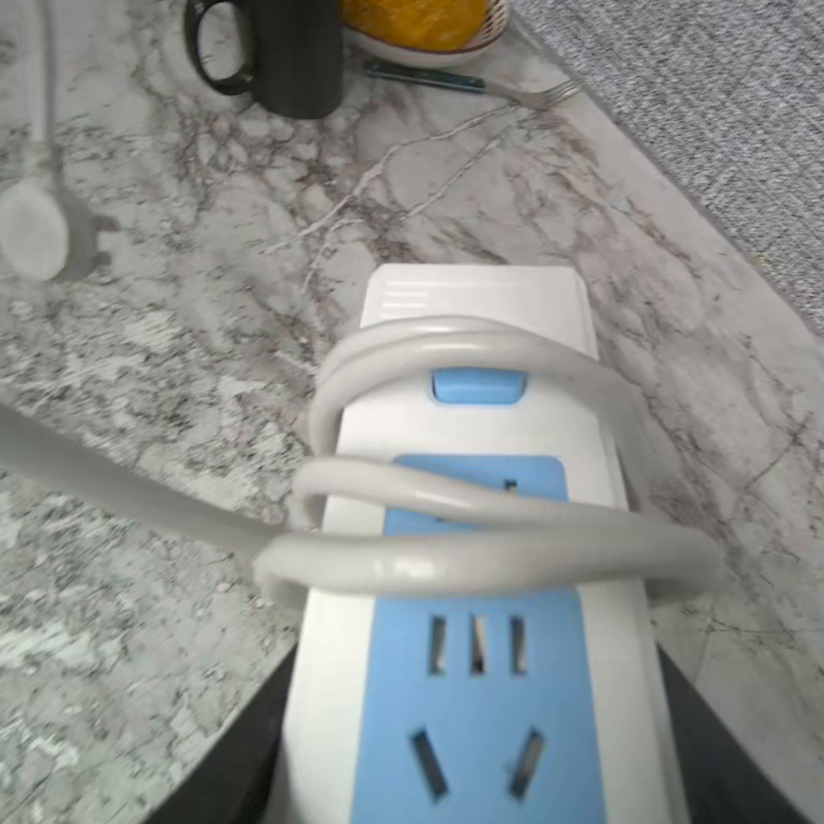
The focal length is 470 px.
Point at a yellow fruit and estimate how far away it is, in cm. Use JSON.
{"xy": [426, 15], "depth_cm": 43.0}
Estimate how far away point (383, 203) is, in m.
0.39
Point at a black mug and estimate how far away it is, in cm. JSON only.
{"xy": [290, 75], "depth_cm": 38.3}
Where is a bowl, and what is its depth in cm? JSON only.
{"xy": [412, 57], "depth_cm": 44.1}
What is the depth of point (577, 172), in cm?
47.2
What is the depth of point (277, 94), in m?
0.39
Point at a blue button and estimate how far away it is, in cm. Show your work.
Location: (463, 386)
Opposite edges: (432, 386), (525, 386)
Size in the image = 525 - 432 = 93 px
True size ≈ 1.8 cm
Depth = focal length * true size / size in the image = 470 * 1.8 / 93 = 9.1 cm
